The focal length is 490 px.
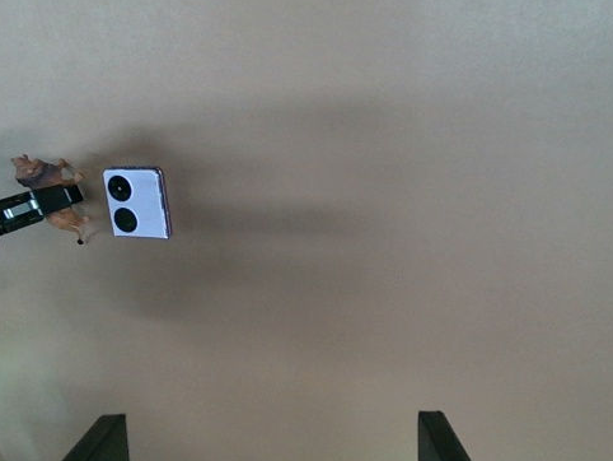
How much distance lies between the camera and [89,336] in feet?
2.275

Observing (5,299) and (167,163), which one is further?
(5,299)

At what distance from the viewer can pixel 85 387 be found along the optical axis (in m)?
0.730

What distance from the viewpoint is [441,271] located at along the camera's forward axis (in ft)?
1.735

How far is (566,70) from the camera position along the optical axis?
0.438m

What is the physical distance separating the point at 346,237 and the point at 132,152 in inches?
10.57

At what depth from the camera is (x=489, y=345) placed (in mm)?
543

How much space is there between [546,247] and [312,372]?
31.0cm

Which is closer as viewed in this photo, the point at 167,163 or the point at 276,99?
the point at 276,99

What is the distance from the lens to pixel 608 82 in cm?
43.2

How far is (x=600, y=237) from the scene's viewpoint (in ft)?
1.561

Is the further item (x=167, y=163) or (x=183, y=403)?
(x=183, y=403)

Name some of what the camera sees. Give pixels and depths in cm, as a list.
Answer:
- lion statue (46,172): 56.0 cm
- phone (136,203): 57.9 cm

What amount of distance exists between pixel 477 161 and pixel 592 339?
0.227 meters

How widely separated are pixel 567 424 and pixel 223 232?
453 millimetres

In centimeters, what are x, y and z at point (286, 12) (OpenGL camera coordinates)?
(-1.9, 21.2, -48.1)

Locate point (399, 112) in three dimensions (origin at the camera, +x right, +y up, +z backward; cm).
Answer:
(9.2, 11.5, -48.6)

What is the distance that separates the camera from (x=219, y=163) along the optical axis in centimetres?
55.3
